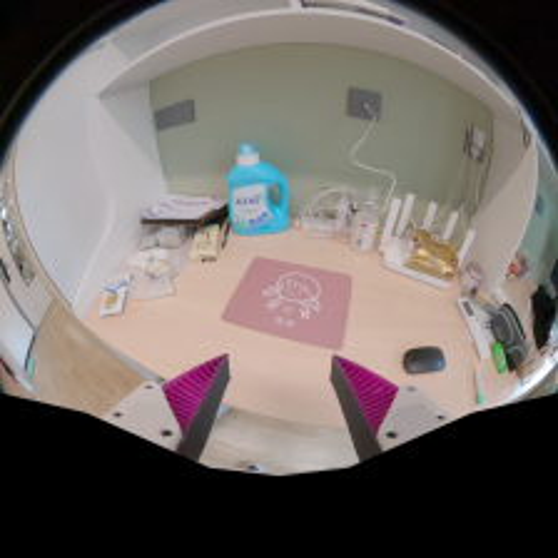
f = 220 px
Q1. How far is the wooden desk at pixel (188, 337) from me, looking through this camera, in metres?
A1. 0.425 m

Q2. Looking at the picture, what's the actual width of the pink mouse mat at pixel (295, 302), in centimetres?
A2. 26.3 cm

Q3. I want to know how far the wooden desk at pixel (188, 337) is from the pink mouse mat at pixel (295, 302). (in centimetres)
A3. 24.8 cm

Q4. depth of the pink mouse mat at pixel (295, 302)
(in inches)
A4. 19.0 in

